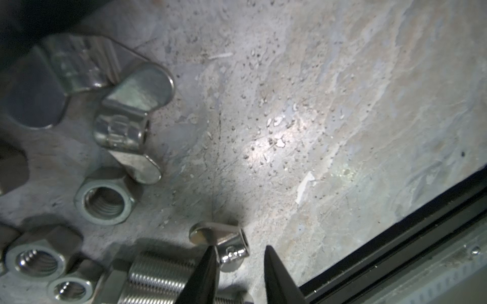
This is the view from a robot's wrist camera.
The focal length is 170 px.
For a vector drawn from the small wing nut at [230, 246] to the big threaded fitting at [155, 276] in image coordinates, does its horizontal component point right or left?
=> left
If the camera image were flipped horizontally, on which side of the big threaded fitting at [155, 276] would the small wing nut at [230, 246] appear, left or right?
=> left
